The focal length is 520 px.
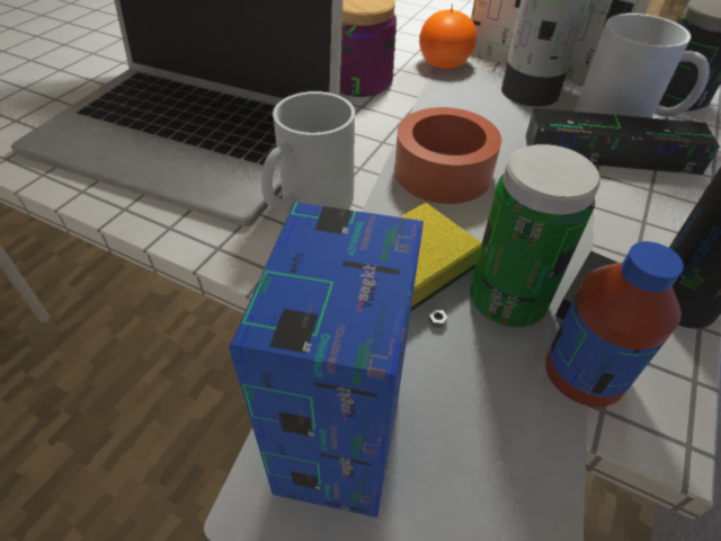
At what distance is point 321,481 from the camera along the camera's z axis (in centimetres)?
29.6

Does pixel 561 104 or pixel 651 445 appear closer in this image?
pixel 651 445

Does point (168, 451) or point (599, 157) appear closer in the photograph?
point (599, 157)

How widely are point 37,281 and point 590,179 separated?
1.676 m

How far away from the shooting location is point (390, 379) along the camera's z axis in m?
0.202

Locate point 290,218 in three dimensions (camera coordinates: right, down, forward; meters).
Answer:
(-0.036, -0.026, 0.261)

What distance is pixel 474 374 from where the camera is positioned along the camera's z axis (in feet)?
1.291

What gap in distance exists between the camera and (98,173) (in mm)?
536

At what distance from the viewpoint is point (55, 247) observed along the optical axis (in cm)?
167.0

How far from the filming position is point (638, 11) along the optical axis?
621 millimetres

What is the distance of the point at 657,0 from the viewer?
61.62 inches

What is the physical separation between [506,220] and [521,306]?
0.259 ft

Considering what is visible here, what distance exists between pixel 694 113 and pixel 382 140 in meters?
0.408

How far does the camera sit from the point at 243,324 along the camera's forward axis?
216 mm

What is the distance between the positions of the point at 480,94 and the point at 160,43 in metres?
0.414

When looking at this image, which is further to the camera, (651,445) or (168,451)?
(168,451)

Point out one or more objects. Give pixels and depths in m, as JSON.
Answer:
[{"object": "mug", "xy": [312, 154], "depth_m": 0.455}, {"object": "jar", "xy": [532, 232], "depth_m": 0.345}, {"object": "box", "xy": [329, 353], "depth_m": 0.207}]

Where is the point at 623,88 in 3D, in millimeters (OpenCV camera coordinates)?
(290, -201, 571)
